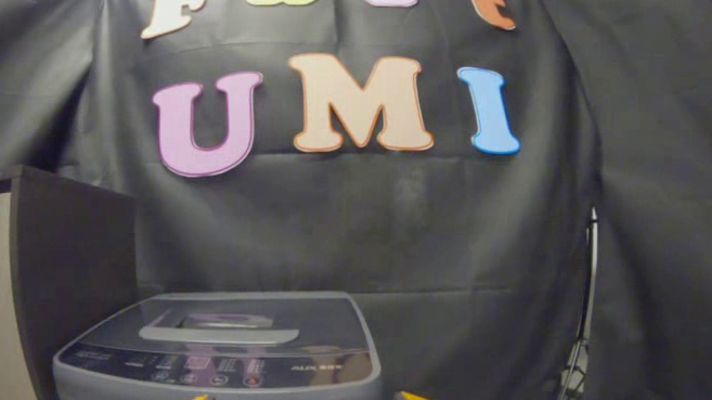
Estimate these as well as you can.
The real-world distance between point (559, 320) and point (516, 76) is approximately 36.4 cm.
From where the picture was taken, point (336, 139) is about 35.5 cm away.
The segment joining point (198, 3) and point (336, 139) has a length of 28.9 cm.
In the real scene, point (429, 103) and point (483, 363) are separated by 34.1 cm, point to point.
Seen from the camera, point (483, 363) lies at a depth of 35.5 cm.
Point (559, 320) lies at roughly 39.6 cm from the camera.
